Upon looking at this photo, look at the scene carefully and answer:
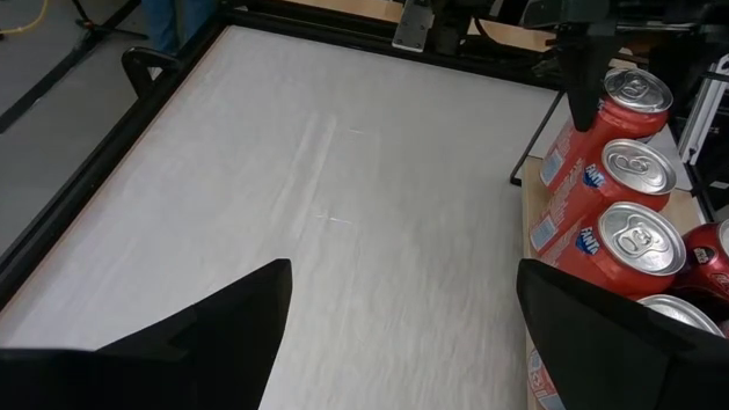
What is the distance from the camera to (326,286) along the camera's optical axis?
0.377m

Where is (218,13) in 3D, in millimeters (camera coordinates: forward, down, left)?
(606, -310, 236)

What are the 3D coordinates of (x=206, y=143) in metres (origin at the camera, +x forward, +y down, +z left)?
(0.466, -0.077, 0.196)

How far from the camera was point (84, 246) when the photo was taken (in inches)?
14.80

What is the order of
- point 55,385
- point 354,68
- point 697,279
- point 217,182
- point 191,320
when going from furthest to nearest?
point 354,68, point 217,182, point 697,279, point 191,320, point 55,385

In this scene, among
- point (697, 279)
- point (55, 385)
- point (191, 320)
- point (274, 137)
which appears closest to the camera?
point (55, 385)

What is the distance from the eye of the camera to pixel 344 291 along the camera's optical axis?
37.5 cm

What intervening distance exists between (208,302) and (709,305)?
1.019 ft

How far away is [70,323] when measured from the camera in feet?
1.096

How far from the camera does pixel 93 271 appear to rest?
36.3 centimetres

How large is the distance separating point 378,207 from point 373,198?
0.014m

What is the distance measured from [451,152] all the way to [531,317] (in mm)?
417

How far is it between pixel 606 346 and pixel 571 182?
27.6 centimetres

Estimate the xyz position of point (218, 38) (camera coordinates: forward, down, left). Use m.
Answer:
(0.587, -0.260, 0.228)

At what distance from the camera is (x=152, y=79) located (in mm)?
521

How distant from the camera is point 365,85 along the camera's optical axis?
0.556 metres

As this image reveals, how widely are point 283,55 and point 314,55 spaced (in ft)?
0.157

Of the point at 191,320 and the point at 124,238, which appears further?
the point at 124,238

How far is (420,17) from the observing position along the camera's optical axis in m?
0.637

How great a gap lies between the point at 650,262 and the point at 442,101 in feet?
1.253

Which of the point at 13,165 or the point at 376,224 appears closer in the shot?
the point at 376,224

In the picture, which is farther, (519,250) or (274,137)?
(274,137)

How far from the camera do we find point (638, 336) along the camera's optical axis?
0.063m
